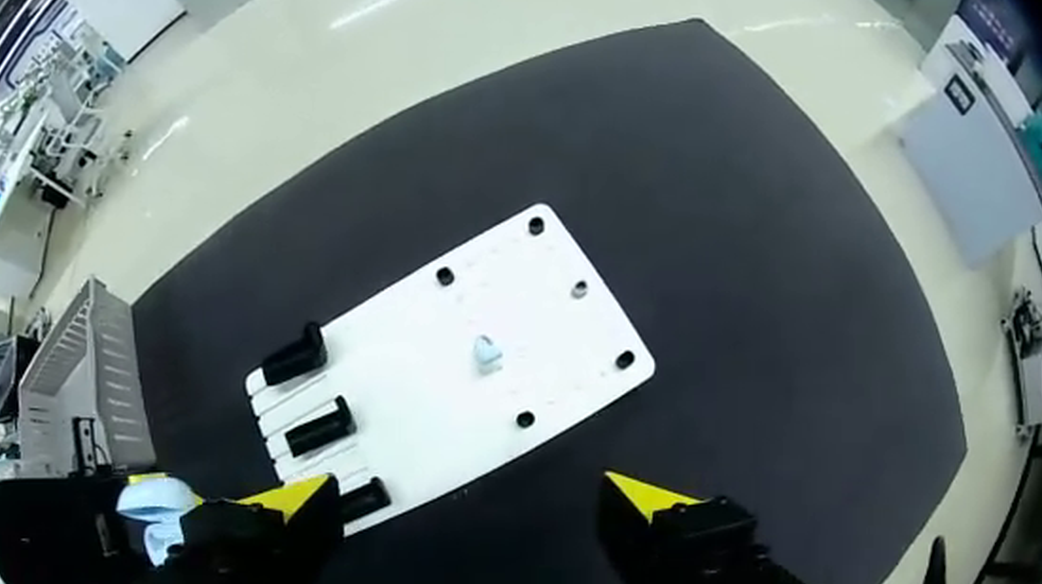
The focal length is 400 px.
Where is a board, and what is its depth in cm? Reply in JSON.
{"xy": [553, 276], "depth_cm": 29.1}
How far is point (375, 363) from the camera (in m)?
0.295
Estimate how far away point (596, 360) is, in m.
0.273
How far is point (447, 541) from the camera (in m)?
0.263
